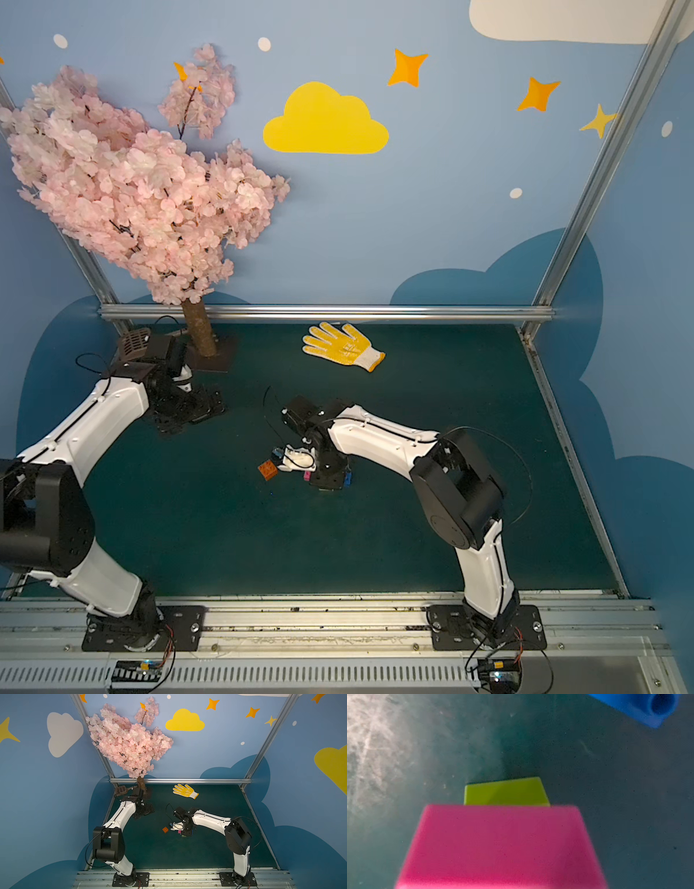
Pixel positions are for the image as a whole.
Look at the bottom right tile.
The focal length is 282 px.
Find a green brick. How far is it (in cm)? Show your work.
Location: (506, 791)
Endpoints: (464, 791), (545, 791)
Apparent span = 545 − 464 = 81 px
Actual span ≈ 3.2 cm
Depth = focal length × actual span ÷ apparent span = 282 × 3.2 ÷ 81 = 11.1 cm
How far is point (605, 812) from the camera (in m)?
0.127
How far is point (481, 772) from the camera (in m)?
0.116
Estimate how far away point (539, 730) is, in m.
0.111
